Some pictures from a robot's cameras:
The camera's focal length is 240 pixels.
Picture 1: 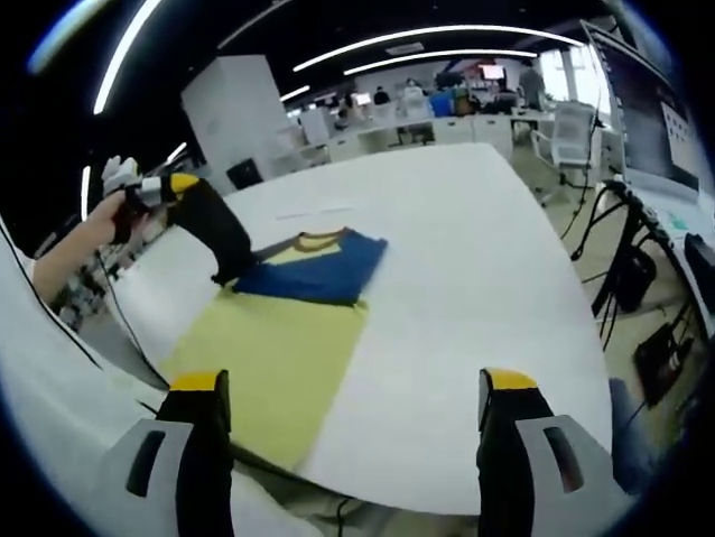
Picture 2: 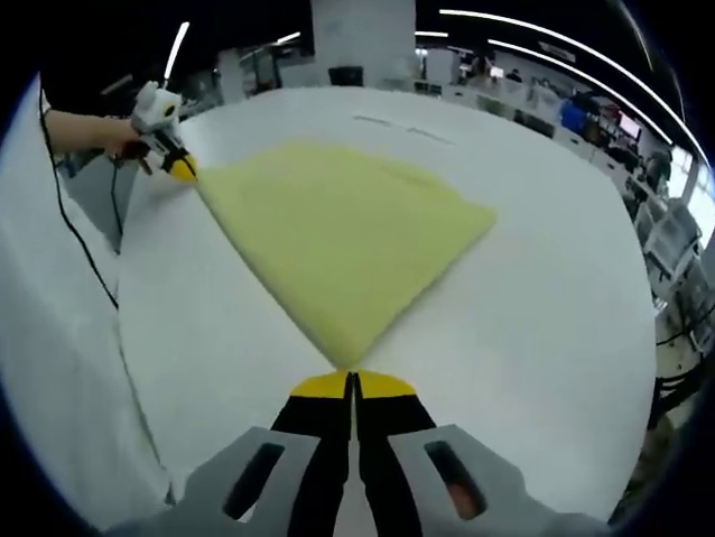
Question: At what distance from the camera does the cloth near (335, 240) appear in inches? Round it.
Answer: About 8 in.

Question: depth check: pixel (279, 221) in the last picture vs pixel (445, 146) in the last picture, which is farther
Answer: Pixel (445, 146) in the last picture.

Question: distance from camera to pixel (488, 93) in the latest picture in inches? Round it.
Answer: About 60 in.

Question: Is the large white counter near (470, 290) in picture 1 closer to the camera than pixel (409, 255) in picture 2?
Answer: No.

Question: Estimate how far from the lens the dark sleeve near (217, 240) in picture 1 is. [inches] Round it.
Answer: About 15 in.

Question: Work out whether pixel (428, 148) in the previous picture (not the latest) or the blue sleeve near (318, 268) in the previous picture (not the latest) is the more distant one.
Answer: Pixel (428, 148) in the previous picture (not the latest).

